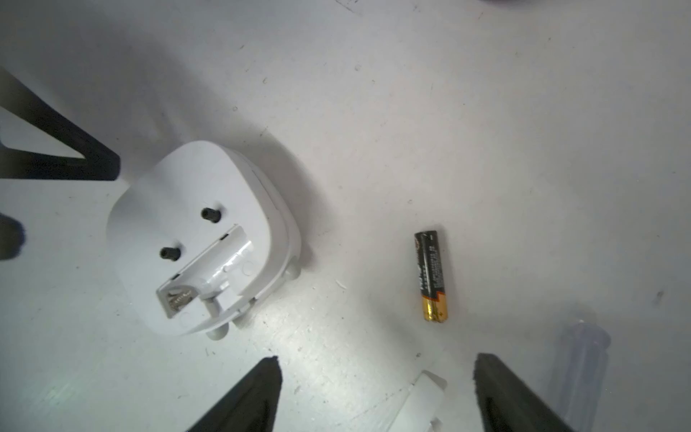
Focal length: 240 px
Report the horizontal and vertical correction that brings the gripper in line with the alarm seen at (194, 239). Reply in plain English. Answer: Adjust 0.091 m left and 0.021 m up.
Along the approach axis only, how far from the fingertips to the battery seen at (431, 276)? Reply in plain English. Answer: 0.051 m in the pointing direction.
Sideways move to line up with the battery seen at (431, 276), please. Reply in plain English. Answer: Roughly 0.041 m right for the battery seen at (431, 276).
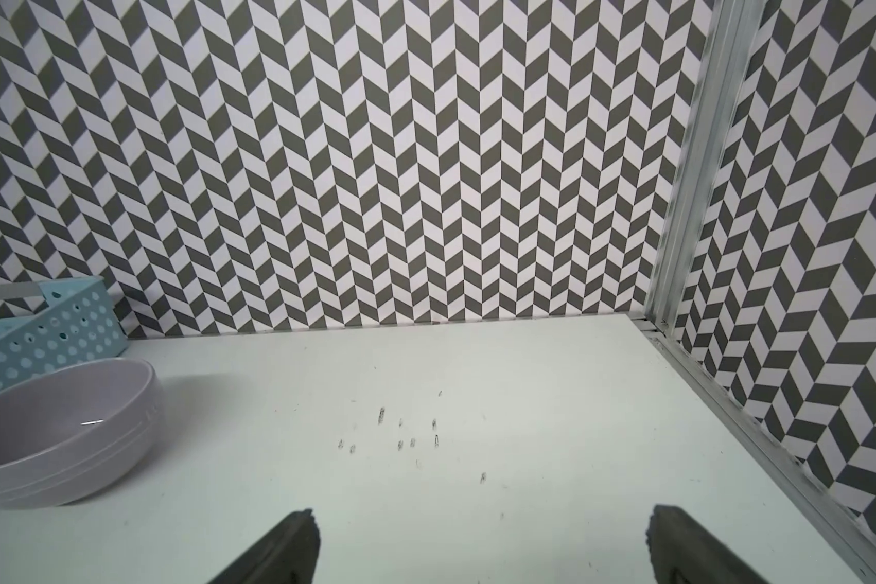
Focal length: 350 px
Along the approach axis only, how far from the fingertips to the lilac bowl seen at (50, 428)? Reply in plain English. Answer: 0.158 m in the pointing direction.
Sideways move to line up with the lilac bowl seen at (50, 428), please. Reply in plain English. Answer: Roughly 0.344 m left for the lilac bowl seen at (50, 428).
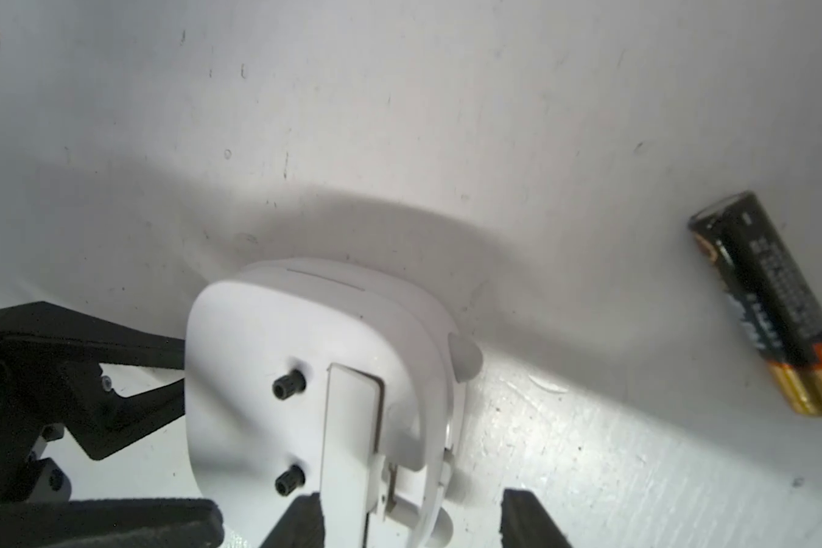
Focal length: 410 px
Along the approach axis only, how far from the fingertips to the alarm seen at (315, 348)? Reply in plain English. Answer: 0.029 m in the pointing direction.
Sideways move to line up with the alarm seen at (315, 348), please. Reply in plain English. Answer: Roughly 0.020 m left for the alarm seen at (315, 348).
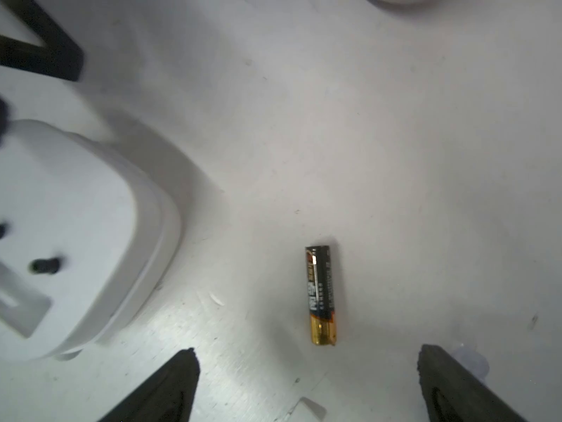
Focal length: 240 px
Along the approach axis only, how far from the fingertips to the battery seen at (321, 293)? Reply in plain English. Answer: 0.035 m in the pointing direction.
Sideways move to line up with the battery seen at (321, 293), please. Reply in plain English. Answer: Roughly 0.016 m right for the battery seen at (321, 293).
